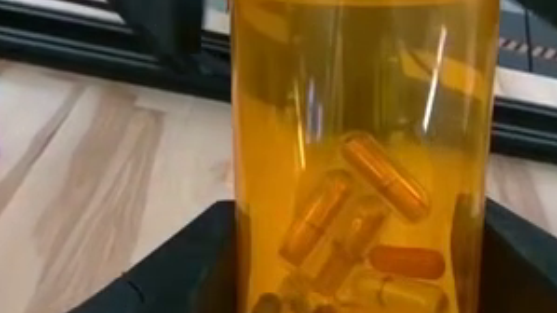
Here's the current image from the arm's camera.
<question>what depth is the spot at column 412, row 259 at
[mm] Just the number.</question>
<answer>85</answer>
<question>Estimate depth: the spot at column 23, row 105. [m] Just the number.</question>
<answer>0.493</answer>
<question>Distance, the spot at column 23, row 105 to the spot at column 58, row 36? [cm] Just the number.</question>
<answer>9.4</answer>
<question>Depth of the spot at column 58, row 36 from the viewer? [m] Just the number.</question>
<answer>0.556</answer>
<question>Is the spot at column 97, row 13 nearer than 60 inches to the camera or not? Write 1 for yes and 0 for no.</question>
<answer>1</answer>
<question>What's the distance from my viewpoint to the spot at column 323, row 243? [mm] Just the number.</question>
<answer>85</answer>
